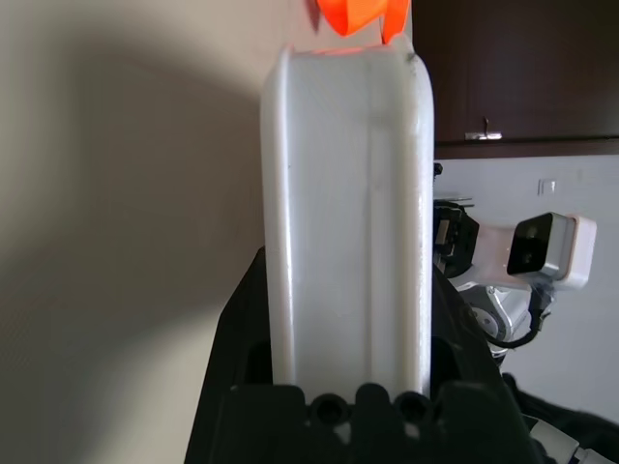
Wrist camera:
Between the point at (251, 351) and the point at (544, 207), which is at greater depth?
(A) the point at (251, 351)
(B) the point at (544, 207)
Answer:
(B)
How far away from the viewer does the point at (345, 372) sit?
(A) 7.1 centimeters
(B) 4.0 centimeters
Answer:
(A)
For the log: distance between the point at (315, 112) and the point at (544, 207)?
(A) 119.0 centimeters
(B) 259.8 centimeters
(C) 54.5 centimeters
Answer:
(B)
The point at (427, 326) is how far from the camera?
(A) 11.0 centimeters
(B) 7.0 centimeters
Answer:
(B)
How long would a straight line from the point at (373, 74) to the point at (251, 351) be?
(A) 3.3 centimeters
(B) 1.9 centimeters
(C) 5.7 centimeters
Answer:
(C)
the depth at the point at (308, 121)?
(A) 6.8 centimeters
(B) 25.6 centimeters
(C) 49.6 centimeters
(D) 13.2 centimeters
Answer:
(A)
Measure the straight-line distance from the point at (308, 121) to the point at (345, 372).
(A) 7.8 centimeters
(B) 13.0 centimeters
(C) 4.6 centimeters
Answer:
(C)
